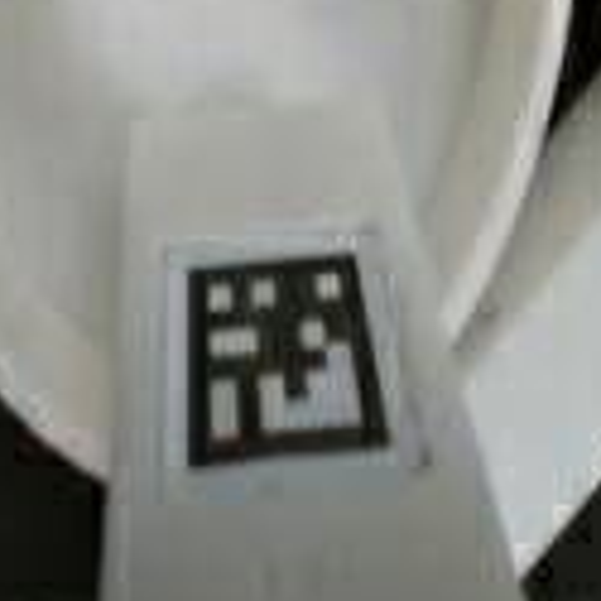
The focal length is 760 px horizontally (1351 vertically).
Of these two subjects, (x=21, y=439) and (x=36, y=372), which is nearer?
(x=36, y=372)

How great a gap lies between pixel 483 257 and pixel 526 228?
1.3 cm

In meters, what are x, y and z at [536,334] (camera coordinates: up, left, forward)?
(-0.003, -0.035, 0.116)

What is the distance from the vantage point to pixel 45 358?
0.121m

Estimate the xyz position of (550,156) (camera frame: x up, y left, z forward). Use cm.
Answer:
(1.4, -4.3, 13.5)

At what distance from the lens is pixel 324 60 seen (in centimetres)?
13.0

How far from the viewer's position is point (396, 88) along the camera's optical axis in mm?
131

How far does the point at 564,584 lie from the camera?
15.5cm

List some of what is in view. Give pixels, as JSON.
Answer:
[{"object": "leg", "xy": [295, 387]}]

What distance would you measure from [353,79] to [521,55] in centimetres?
2.8

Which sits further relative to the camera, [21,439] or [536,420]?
[21,439]

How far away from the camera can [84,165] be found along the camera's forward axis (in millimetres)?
129

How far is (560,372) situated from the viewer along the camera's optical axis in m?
0.117

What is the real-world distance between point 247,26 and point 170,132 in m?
0.032

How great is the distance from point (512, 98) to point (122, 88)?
0.209 feet

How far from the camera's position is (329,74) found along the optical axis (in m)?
0.131

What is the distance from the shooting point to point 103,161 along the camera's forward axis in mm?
129
